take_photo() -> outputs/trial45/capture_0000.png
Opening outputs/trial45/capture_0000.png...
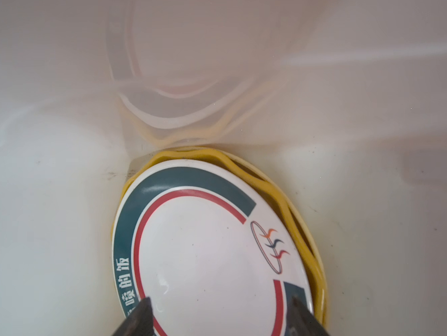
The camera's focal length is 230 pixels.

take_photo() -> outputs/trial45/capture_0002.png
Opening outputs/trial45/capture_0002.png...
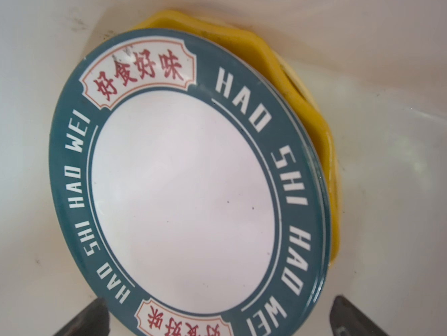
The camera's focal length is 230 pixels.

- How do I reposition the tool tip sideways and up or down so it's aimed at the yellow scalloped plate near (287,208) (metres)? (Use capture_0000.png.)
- Adjust 0.046 meters right and 0.009 meters up.
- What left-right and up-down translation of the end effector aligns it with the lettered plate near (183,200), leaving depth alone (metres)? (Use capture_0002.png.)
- Move the gripper 0.020 meters left and 0.015 meters up.
